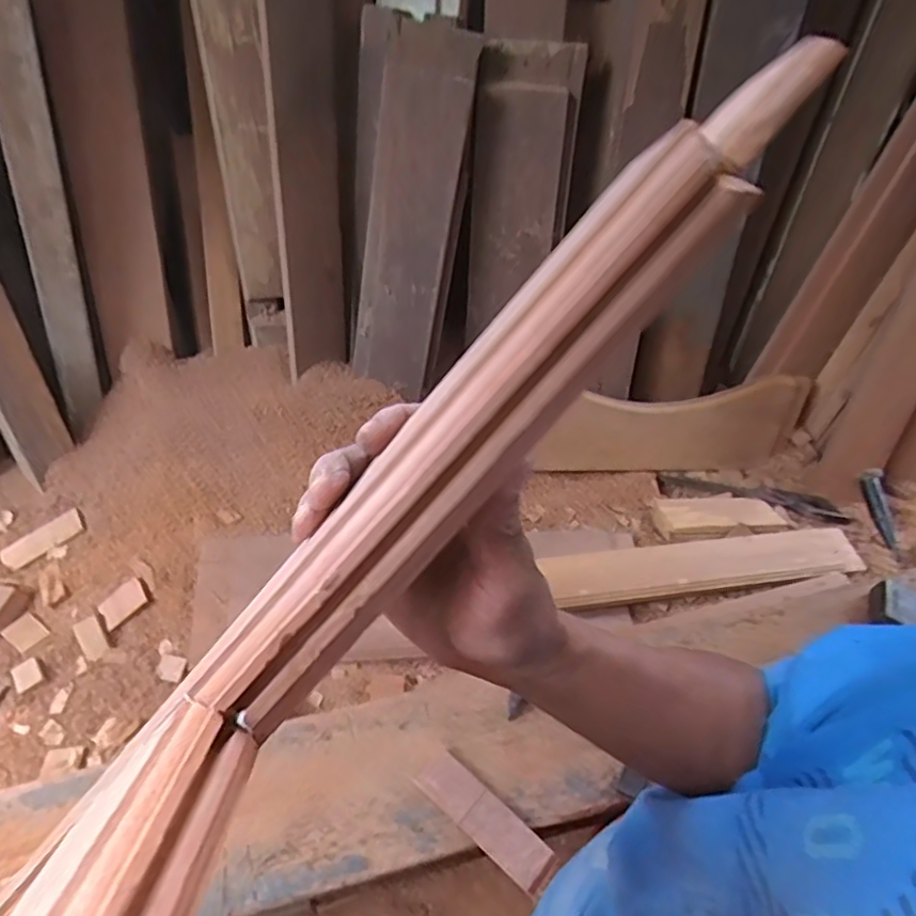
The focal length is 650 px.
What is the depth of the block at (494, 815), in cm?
69.2
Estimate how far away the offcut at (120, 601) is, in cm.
99.9
